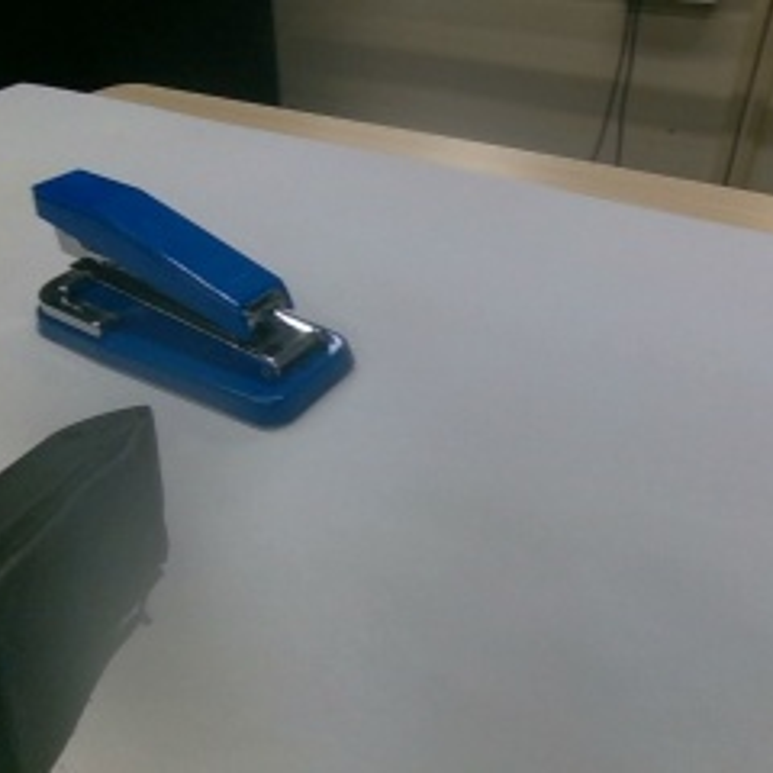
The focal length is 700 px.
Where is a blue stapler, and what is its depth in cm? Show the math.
Location: (162, 304)
Edge pixels: (148, 378), (210, 236)
Span in the image = √((210 − 148)² + (378 − 236)²) = 155 px
Real span ≈ 5.6 cm
Distance = focal length × real span / span in the image = 700 × 5.6 / 155 = 25.3 cm
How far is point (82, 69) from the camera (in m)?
0.96
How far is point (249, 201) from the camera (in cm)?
38.7
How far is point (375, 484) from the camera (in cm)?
21.8
